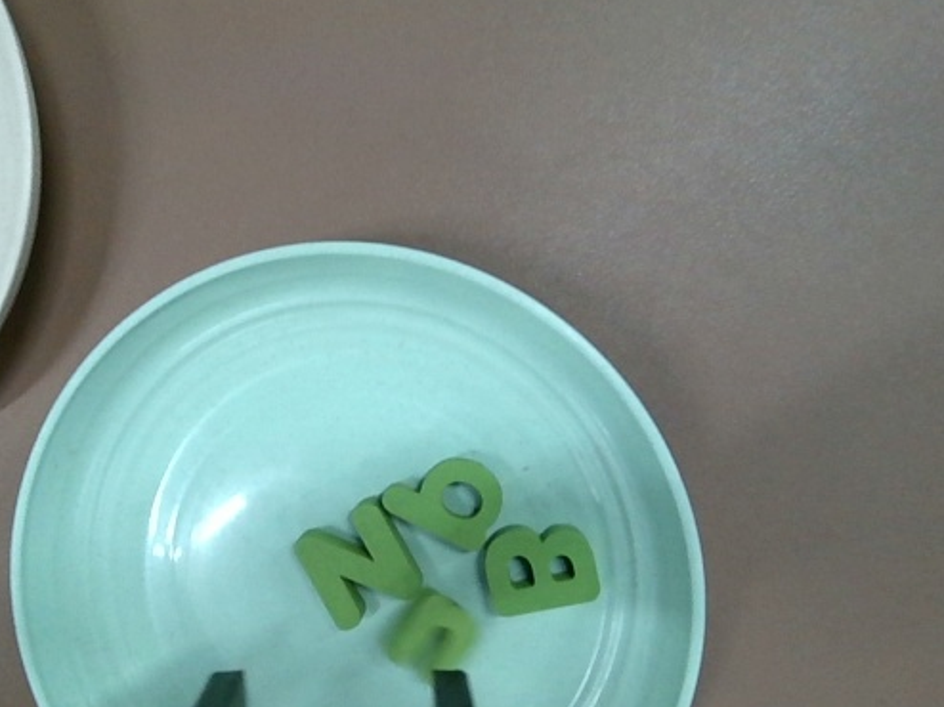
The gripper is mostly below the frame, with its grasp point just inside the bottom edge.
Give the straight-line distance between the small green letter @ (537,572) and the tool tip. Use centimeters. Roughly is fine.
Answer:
Approximately 7 cm.
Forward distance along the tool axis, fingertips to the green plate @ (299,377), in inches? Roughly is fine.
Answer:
The green plate @ (299,377) is 3 in ahead.
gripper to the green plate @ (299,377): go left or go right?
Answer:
Left, I think.
